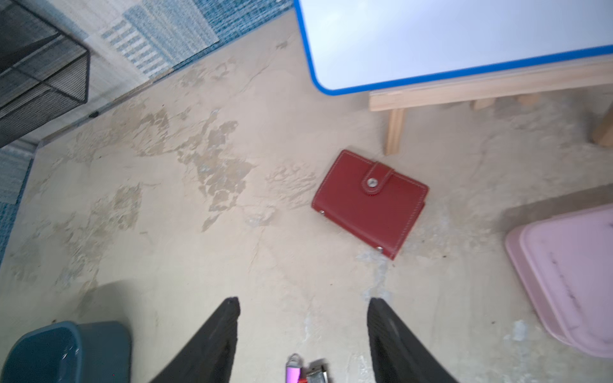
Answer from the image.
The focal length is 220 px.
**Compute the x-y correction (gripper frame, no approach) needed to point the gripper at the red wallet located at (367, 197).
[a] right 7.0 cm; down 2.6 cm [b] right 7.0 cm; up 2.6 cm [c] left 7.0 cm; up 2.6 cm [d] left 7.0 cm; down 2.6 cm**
[a] right 7.0 cm; down 2.6 cm

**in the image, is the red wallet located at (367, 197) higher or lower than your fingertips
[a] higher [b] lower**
[a] higher

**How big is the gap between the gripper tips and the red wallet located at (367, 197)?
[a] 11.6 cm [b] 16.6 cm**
[b] 16.6 cm

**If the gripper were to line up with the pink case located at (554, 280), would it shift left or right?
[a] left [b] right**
[b] right

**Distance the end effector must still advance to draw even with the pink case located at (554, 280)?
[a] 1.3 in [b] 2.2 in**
[b] 2.2 in

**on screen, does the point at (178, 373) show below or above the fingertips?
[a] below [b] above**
[a] below

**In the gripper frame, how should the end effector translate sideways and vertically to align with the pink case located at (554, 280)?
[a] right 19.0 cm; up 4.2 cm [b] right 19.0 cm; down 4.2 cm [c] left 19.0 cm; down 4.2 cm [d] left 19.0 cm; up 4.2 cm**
[b] right 19.0 cm; down 4.2 cm

